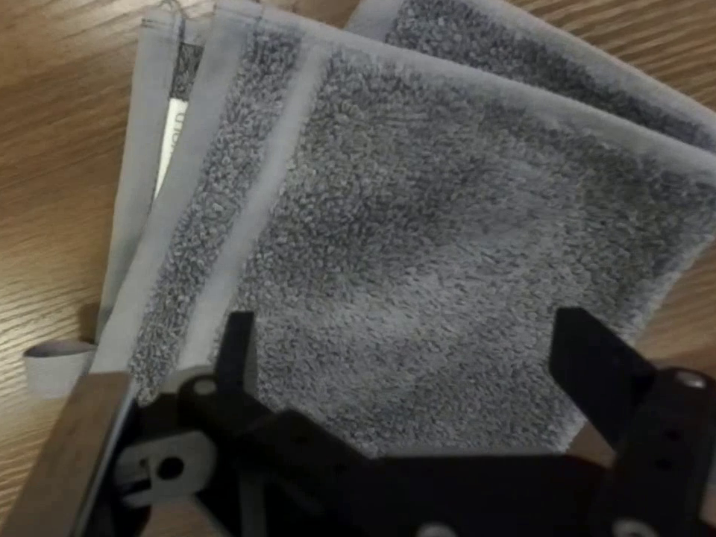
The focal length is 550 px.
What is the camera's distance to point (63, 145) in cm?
19.5

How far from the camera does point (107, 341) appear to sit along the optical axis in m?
0.202

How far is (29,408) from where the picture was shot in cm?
22.7

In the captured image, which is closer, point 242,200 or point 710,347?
point 242,200

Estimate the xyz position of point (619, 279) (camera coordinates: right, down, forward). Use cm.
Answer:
(9.4, 0.4, 20.5)

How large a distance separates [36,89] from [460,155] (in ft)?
0.501

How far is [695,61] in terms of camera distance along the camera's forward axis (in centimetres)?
18.7

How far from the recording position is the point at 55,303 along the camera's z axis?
0.212 metres

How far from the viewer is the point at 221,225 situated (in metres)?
0.191

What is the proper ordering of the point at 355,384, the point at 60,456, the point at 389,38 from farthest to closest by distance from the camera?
the point at 355,384 > the point at 389,38 > the point at 60,456

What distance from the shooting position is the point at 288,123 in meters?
0.180

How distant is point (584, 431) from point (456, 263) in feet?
0.293

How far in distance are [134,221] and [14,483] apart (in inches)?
5.67

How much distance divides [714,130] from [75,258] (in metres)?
0.231

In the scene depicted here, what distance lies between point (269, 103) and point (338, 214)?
0.145 feet

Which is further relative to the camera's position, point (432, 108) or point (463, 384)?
point (463, 384)

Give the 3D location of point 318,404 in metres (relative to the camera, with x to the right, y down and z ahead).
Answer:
(-0.016, 0.054, 0.215)

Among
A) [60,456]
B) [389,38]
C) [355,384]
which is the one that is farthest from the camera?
[355,384]

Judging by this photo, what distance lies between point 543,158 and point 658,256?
55 mm

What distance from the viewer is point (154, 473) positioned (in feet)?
0.353

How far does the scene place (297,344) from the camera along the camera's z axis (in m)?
0.207

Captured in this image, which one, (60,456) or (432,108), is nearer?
(60,456)

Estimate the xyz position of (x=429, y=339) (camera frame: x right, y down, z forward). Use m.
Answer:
(0.027, 0.027, 0.211)
